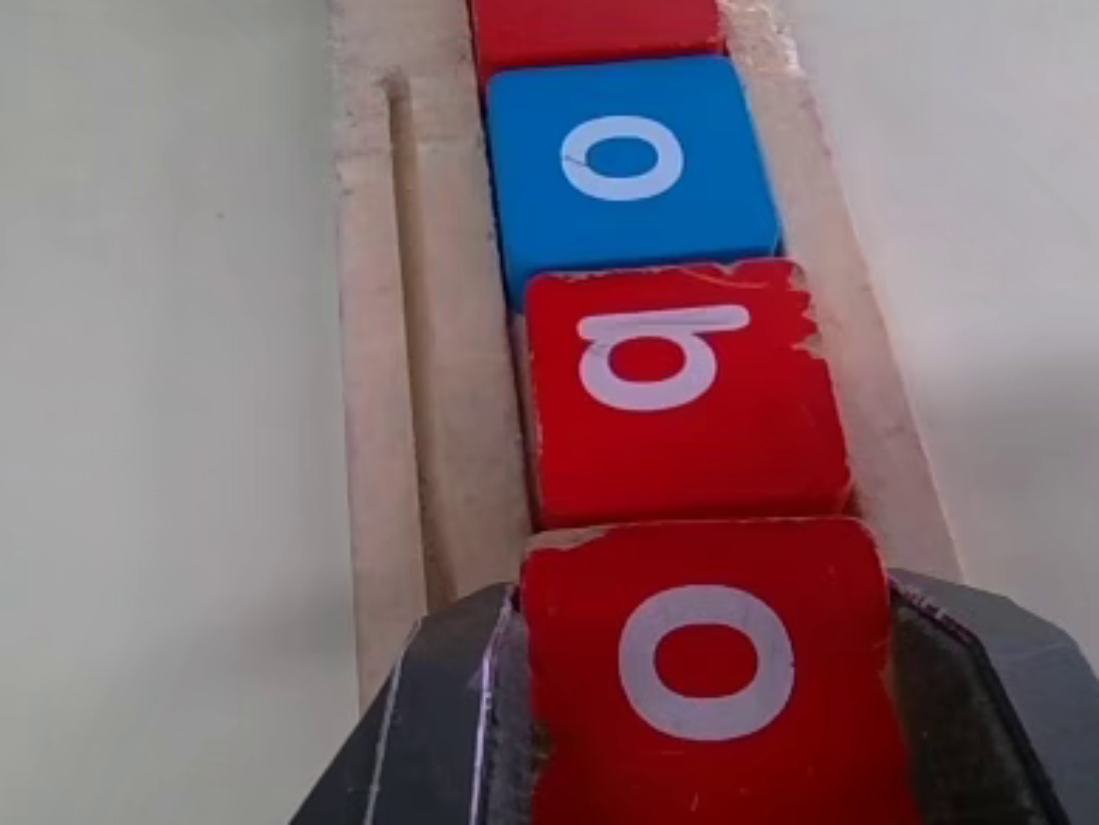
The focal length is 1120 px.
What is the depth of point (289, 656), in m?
0.112
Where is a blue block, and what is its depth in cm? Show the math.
Position in the image: (631, 165)
Endpoints: (496, 193), (756, 139)
Size in pixels = sqrt((756 - 496)^2 + (193 - 139)^2) = 266 px
Real size ≈ 3.1 cm
Distance from the camera = focal length * real size / size in pixels = 1120 * 3.1 / 266 = 13.1 cm
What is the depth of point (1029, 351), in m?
0.127
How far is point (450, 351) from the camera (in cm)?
12.3
